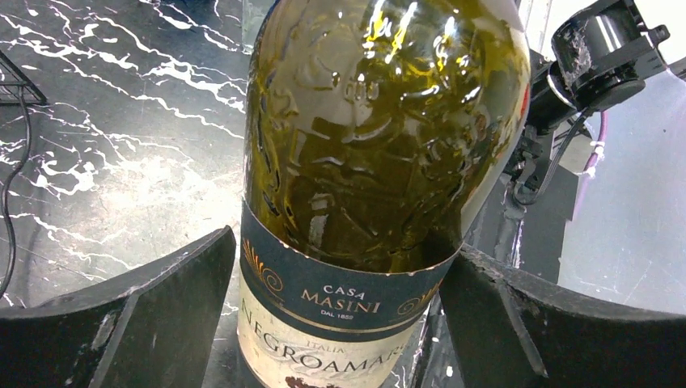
Test item: indicate whether the wine bottle is located left or right of the gripper.
Right.
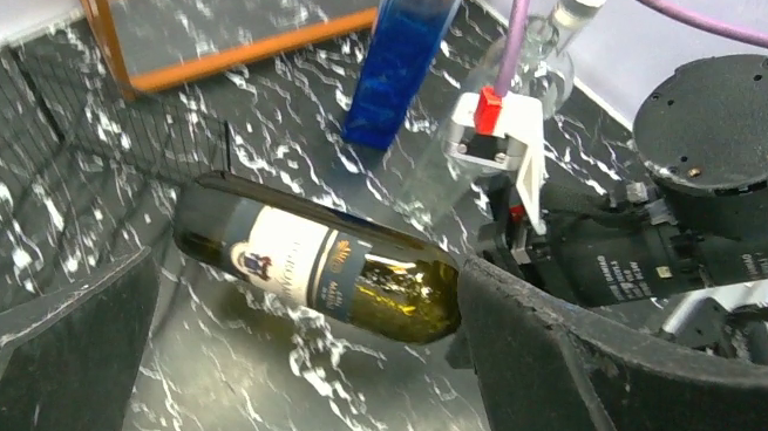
Test item: indicate whether the wine bottle is located left or right of the gripper.
Right.
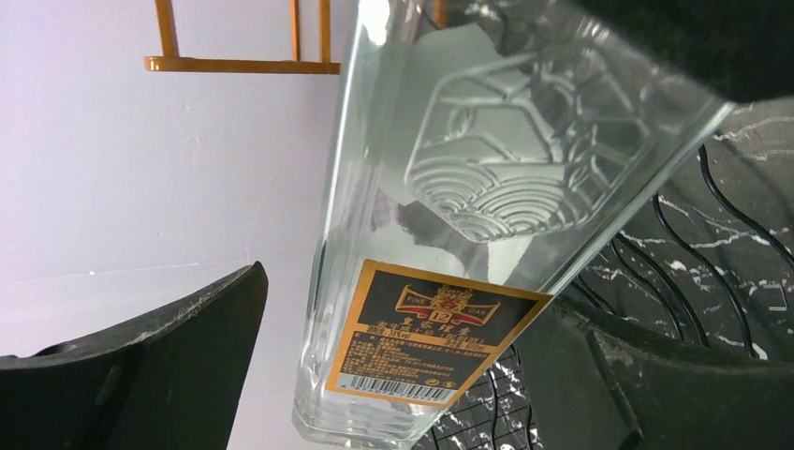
Test item: indicate whether the brown label is located left or right of the gripper.
Right.
